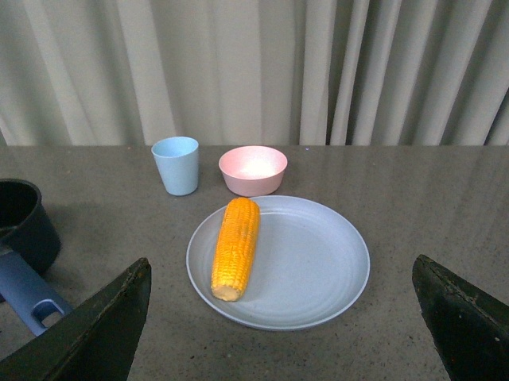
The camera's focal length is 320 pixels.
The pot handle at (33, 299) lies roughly 26.5 cm from the fingertips.
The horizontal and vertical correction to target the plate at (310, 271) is 6.1 cm right and 21.4 cm down.
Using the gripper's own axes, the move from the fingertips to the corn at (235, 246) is 3.1 cm left, 17.3 cm down and 22.0 cm forward.
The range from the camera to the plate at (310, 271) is 39.7 cm.
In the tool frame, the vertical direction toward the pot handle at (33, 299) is down.
